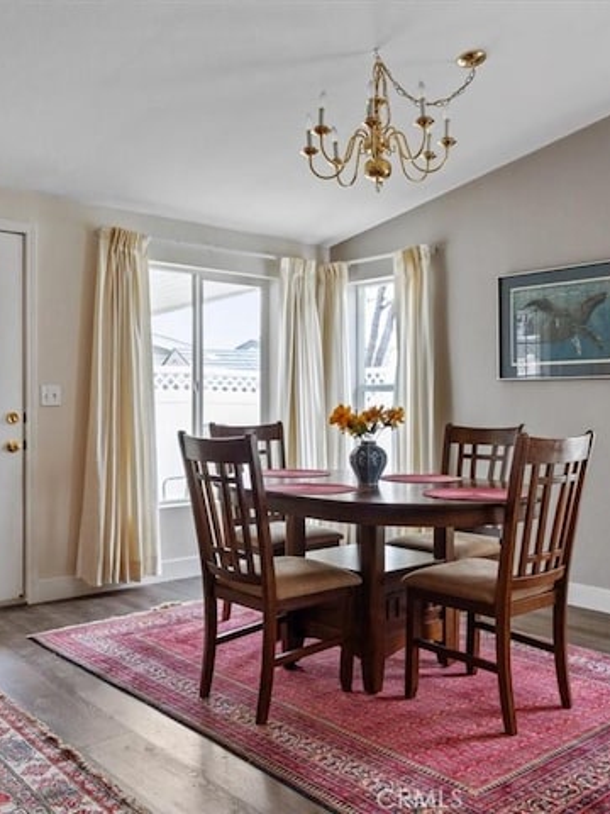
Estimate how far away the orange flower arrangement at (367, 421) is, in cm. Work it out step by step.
Opposite edges: (328, 419), (403, 423)
True size ≈ 32.0 cm
Size in pixels = sqrt((403 - 328)^2 + (423 - 419)^2) = 75 px
Focal length ≈ 750 px
Distance = focal length * true size / size in pixels = 750 * 32.0 / 75 = 320.0 cm
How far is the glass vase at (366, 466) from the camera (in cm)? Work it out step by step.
Opposite edges: (368, 438), (368, 488)
True size ≈ 21.3 cm
Size in pixels = 488 - 438 = 50 px
Distance = focal length * true size / size in pixels = 750 * 21.3 / 50 = 319.5 cm
